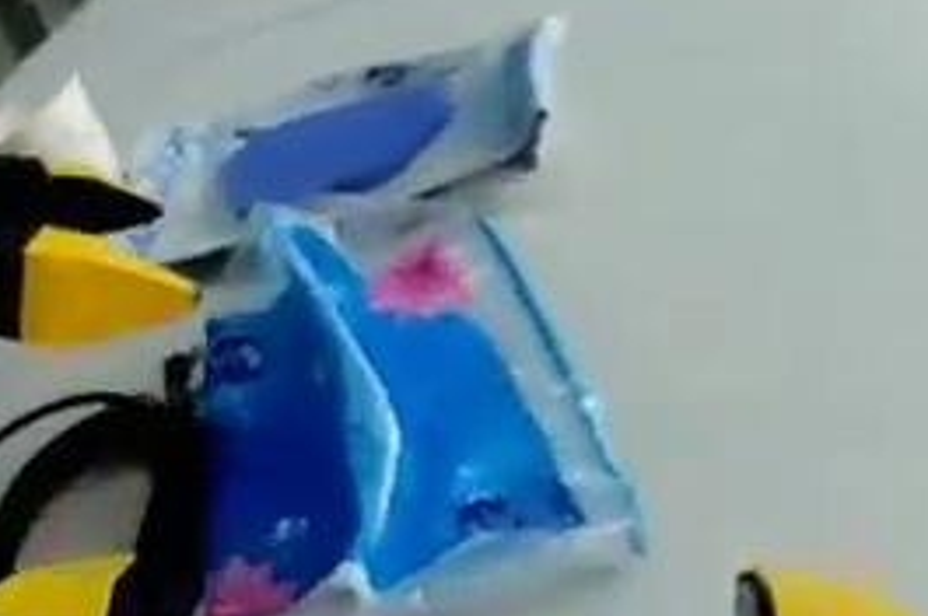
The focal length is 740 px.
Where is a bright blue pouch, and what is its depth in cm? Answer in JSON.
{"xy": [407, 442], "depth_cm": 16.3}
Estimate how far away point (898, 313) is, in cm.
16.2
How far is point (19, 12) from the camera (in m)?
3.614
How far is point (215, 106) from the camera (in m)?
0.432
